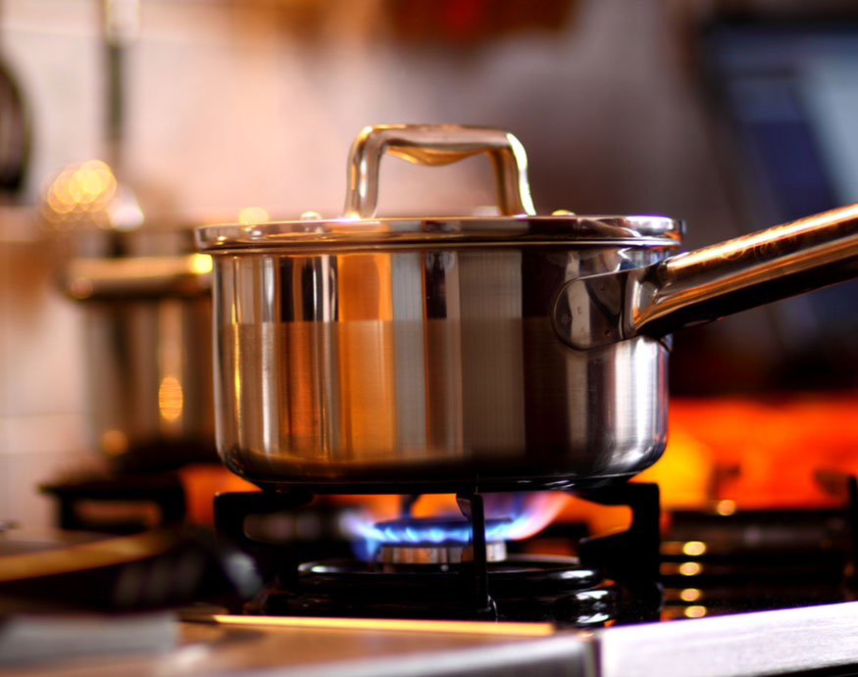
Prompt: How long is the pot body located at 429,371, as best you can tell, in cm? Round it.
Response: around 15 cm

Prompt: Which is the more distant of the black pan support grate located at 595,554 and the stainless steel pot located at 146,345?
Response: My answer is the stainless steel pot.

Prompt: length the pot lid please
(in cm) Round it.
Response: 17 cm, roughly.

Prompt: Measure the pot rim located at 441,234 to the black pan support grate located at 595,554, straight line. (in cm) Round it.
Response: ~15 cm

